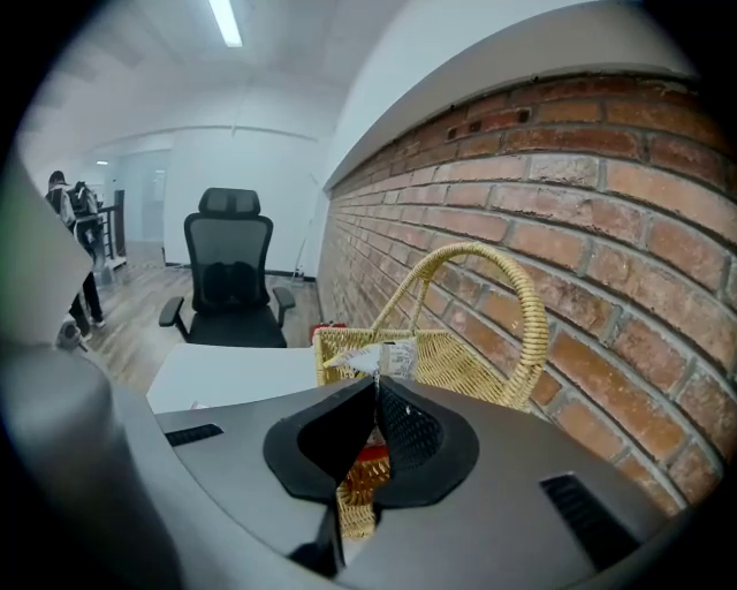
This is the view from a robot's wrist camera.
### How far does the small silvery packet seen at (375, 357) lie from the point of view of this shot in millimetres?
roughly 117 mm

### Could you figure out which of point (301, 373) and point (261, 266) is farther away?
point (261, 266)

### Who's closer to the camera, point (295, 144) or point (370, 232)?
point (370, 232)

